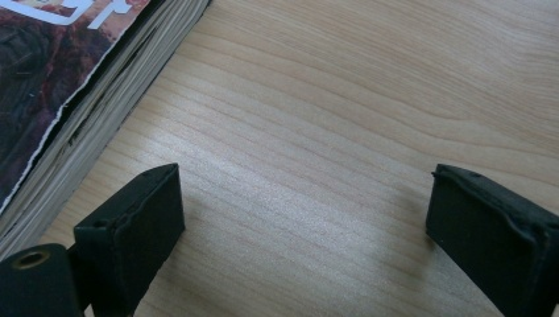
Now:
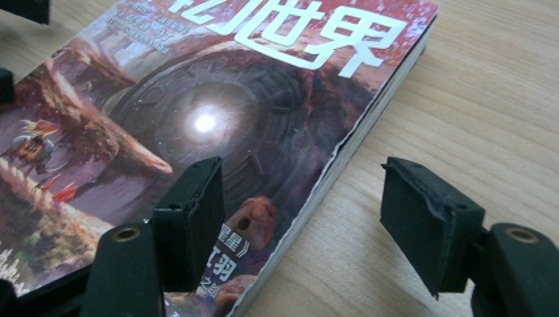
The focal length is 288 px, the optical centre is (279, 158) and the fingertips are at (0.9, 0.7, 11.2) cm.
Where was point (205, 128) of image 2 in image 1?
out of view
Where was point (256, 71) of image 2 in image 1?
[4, 34]
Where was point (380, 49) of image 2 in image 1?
out of view
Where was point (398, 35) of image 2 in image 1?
out of view
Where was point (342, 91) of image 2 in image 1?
[85, 45]
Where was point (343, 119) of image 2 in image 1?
[79, 75]
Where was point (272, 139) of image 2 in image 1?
[6, 109]
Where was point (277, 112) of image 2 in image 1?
[19, 78]
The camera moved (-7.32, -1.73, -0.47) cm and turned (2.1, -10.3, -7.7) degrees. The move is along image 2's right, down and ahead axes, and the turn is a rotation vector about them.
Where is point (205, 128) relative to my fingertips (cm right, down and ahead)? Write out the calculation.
Same point in image 1: out of view, so can't triangulate
Depth by eye: about 13.6 cm
Right of the camera = (x - centre x) * depth / focal length = (205 - 279) * 13.6 / 288 = -3.5 cm
Down from the camera = (y - centre y) * depth / focal length = (128 - 158) * 13.6 / 288 = -1.4 cm
Offset = (right, down, depth) - fingertips = (-3.5, -1.4, 13.6) - (0.9, 0.7, 11.2) = (-4.4, -2.1, 2.4) cm
Between the fingers? no
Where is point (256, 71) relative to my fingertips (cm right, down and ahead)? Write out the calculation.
Same point in image 1: (4, 34)
Lens distortion: small
With the camera's turn undone = (4, 34) rotated by (-2.1, 10.3, 7.7) degrees = (107, 34)
Disparity in x = 107 - 256 = -149 px
Pixels from centre = 107 - 279 = -172 px
Depth = (focal length * move right - pixels from centre * move ahead) / disparity = (288 * (-7.32) - (-172) * (-0.47)) / (-149) = (-2108.16 - 80.84) / (-149) = -2189 / (-149) = 14.7 cm
Right of the camera = (x - centre x) * depth / focal length = (256 - 279) * 14.7 / 288 = -1.2 cm
Down from the camera = (y - centre y) * depth / focal length = (71 - 158) * 14.7 / 288 = -4.4 cm
Offset = (right, down, depth) - fingertips = (-1.2, -4.4, 14.7) - (0.9, 0.7, 11.2) = (-2.1, -5.1, 3.5) cm
Between the fingers? no
